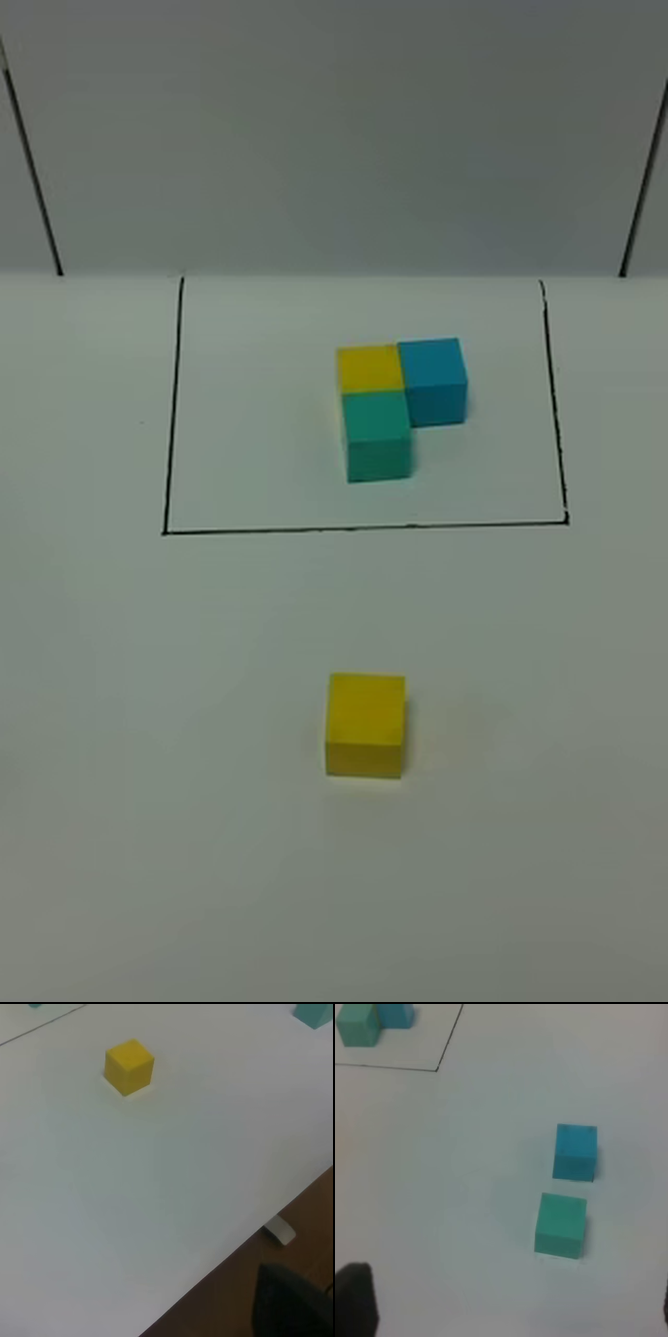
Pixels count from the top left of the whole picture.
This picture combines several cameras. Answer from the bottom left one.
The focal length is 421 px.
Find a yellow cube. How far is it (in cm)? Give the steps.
Position in the image: (128, 1068)
Opposite edges: (105, 1078), (152, 1055)
Size in pixels = sqrt((152 - 105)^2 + (1078 - 1055)^2) = 52 px
Actual size ≈ 5.9 cm
Depth = focal length * actual size / size in pixels = 421 * 5.9 / 52 = 47.8 cm
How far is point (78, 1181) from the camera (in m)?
0.403
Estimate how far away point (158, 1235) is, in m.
0.375
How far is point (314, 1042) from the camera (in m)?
0.530
